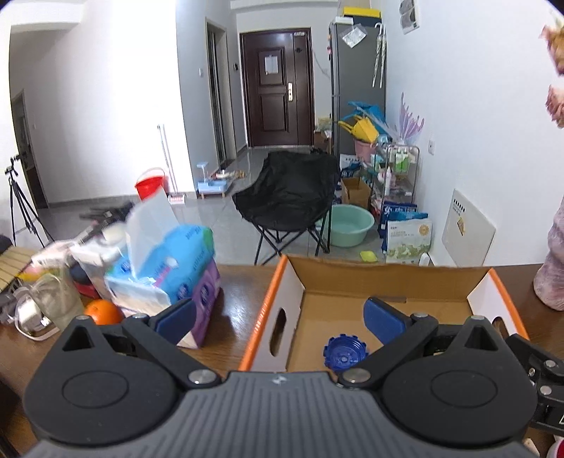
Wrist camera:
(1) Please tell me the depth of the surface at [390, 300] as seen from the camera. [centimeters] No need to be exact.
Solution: It's 37 cm away.
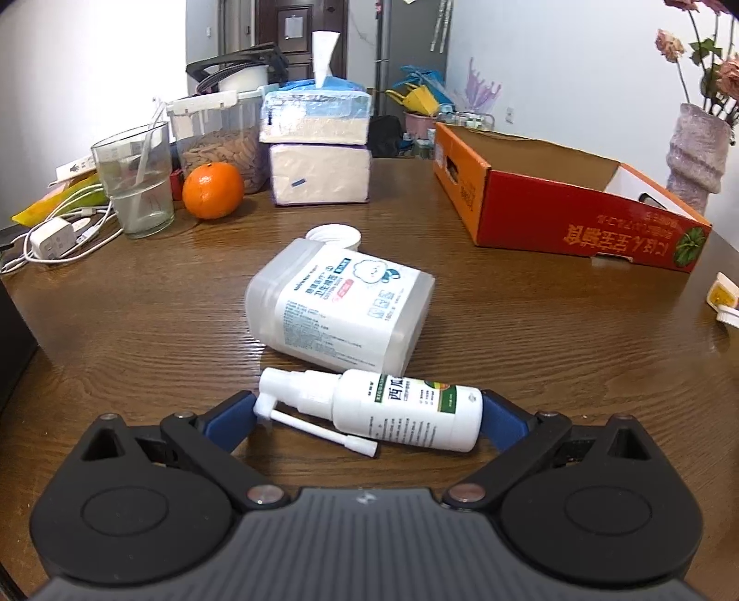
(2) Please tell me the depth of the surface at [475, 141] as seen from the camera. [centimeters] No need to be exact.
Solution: It's 42 cm away.
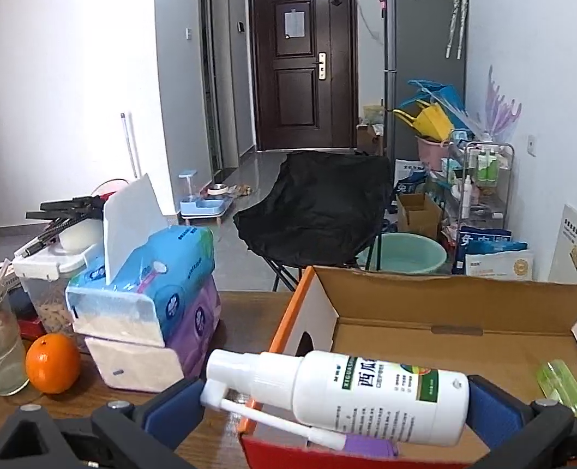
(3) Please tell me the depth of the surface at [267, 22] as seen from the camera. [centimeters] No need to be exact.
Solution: It's 409 cm away.
